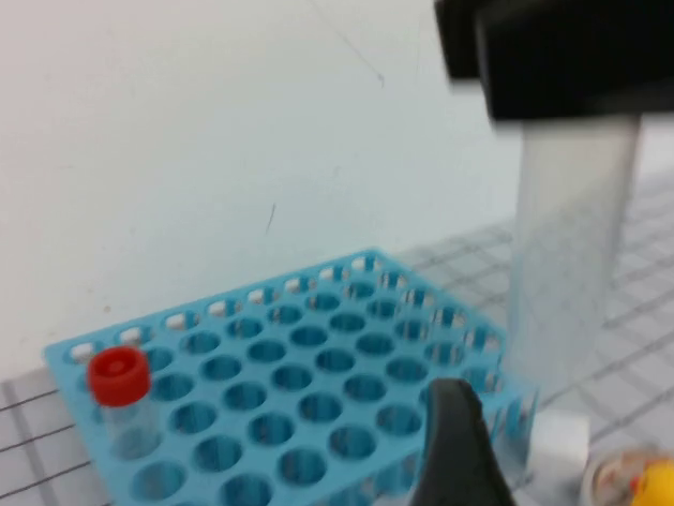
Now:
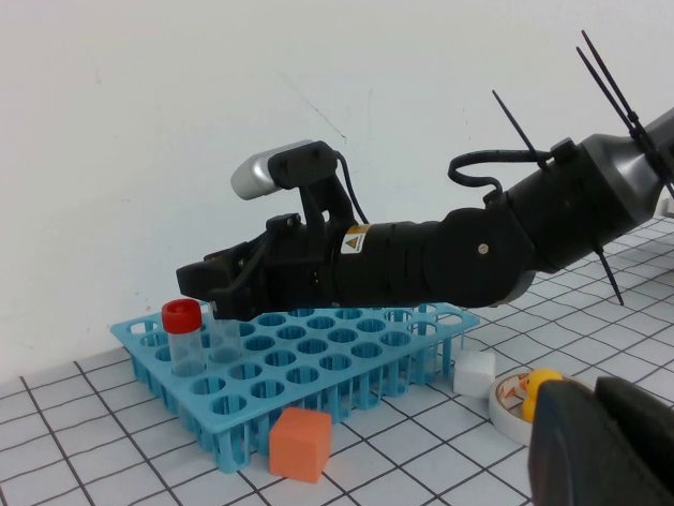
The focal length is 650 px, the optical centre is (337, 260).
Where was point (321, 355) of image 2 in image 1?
[333, 425]
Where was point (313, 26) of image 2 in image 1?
out of view
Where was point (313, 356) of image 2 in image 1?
[321, 427]
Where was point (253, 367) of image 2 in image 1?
[231, 444]
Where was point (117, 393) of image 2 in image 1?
[53, 445]
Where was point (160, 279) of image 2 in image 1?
[120, 274]
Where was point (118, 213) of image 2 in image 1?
[57, 187]
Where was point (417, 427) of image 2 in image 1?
out of view
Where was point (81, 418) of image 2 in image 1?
out of view
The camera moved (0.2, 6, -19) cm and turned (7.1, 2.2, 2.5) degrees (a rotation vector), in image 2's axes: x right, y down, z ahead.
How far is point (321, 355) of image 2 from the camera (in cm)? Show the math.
Same point in image 1: (333, 425)
Lens distortion: small
With the camera's turn undone = (333, 425) rotated by (-7.1, -2.2, -2.5) degrees = (317, 515)
Parallax in y = 515 - 355 = 160 px
Pixels from centre = 515 - 260 = 255 px
Depth = (focal length * move down - pixels from centre * move ahead) / parallax = (650 * 6 - 255 * (-19)) / 160 = (3900 - (-4845)) / 160 = 8745 / 160 = 54.7 cm
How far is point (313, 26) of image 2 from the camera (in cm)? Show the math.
Same point in image 1: out of view, so can't triangulate
Estimated depth ~ 70.6 cm
